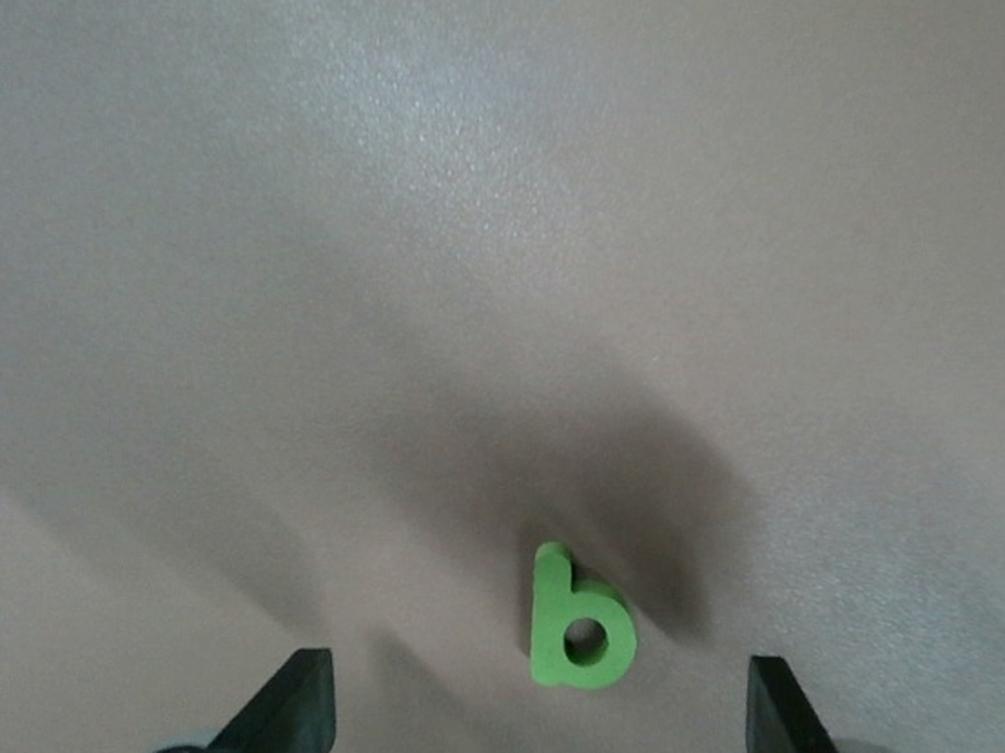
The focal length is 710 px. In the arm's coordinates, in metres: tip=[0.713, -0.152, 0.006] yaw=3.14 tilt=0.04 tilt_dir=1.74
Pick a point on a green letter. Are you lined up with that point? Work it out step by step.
Green letter: at (563, 601)
Where the gripper would land: (542, 687)
Gap right in the picture ~ 0.005 m
Gap up in the picture ~ 0.022 m
Picture right, in the arm's axes = (cos(yaw), sin(yaw)) = (cos(3.14), sin(3.14)) = (-1.000, 0.002)
Picture up, in the arm's axes = (-sin(yaw), cos(yaw)) = (-0.002, -1.000)
Move = gap right * picture right + gap up * picture up = 0.005 * (-1.000, 0.002) + 0.022 * (-0.002, -1.000) = (-0.005, -0.022) m
Target = tip + move = (0.713, -0.152) + (-0.005, -0.022) = (0.708, -0.174) m
Length of the move = sqrt((-0.005)**2 + (-0.022)**2) = 0.023 m
Lined up (within 0.02 m)? 0.023 >= 0.02, so no
